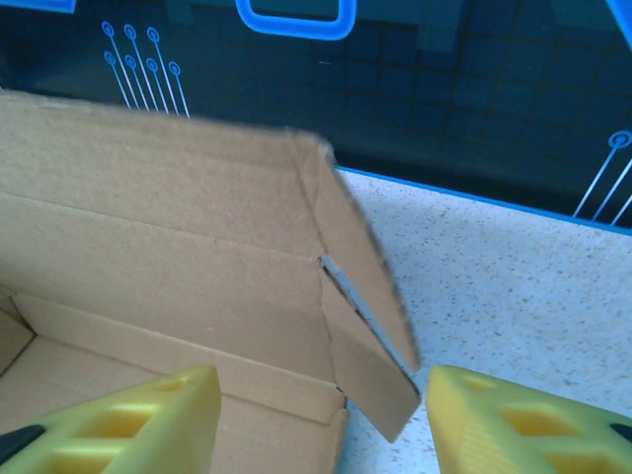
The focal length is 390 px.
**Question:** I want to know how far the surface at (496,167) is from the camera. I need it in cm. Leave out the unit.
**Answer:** 41.8

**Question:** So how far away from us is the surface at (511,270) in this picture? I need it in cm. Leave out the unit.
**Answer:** 36.2

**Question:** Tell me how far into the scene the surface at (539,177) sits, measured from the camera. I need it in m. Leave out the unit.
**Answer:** 0.405

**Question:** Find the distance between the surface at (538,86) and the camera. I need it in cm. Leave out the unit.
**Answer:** 34.6

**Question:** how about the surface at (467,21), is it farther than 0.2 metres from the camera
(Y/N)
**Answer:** Y

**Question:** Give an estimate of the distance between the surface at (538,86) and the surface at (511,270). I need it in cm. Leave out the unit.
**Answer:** 16.9

